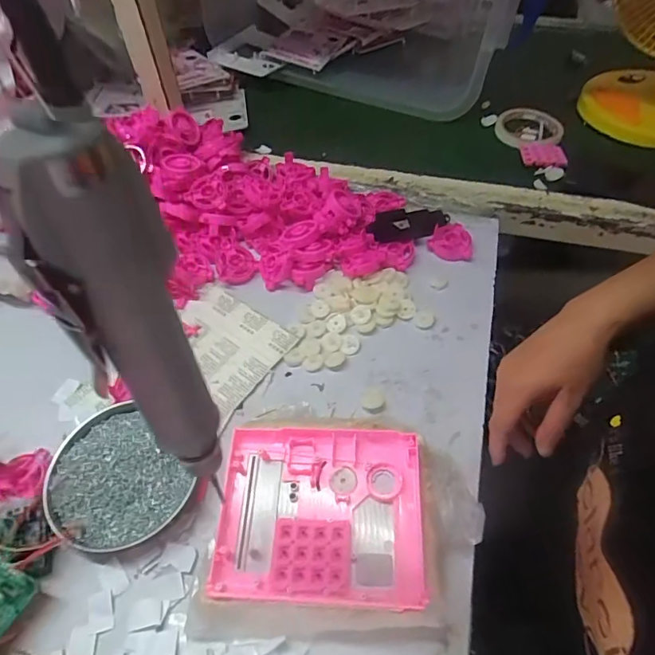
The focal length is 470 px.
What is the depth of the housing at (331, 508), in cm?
38.9
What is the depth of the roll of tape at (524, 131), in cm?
73.8
